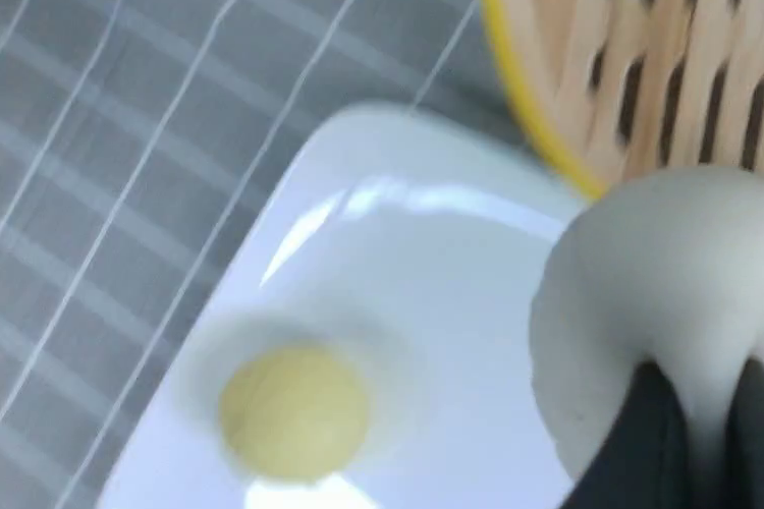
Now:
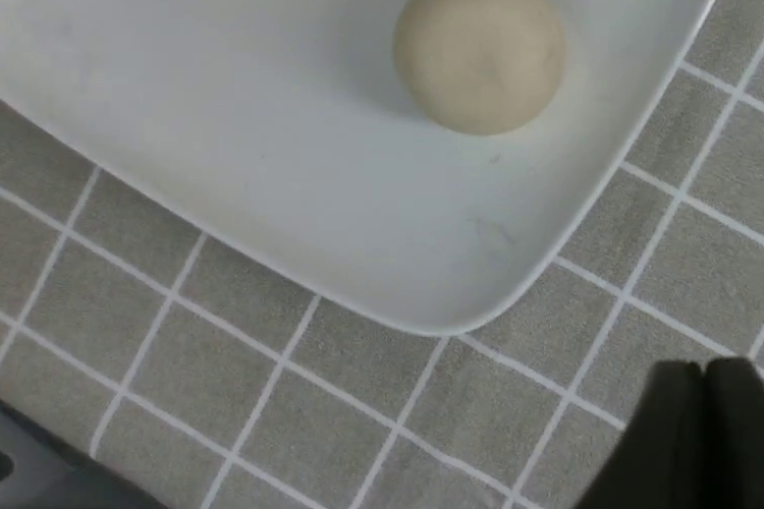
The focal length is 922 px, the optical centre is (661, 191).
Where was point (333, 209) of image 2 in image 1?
out of view
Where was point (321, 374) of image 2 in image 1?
out of view
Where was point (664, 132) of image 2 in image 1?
out of view
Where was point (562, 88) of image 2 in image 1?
out of view
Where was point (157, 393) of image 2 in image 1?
out of view
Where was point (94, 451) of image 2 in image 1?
out of view
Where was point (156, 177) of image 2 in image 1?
out of view
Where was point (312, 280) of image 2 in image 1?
out of view
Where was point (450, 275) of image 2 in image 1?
out of view
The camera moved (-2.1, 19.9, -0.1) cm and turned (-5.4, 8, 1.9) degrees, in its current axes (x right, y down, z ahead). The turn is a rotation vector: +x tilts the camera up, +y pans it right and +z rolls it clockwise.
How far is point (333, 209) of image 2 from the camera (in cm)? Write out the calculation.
Match in image 1: out of view, so can't triangulate
Estimated depth ≈ 32.3 cm
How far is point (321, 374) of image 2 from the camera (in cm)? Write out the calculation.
Match in image 1: out of view, so can't triangulate
Estimated depth ≈ 33.0 cm
